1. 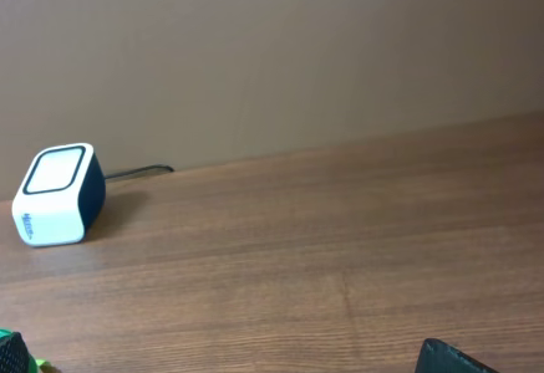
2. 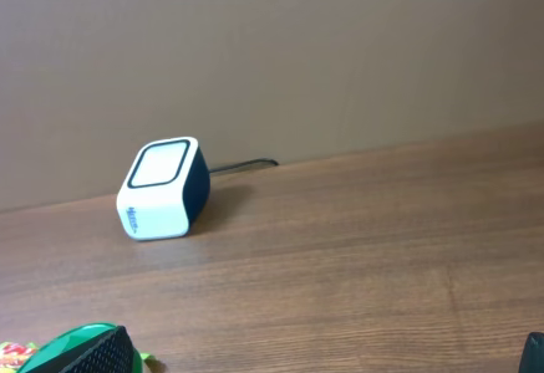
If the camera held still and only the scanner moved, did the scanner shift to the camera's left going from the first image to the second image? no
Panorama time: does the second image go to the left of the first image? yes
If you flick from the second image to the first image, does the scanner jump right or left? left
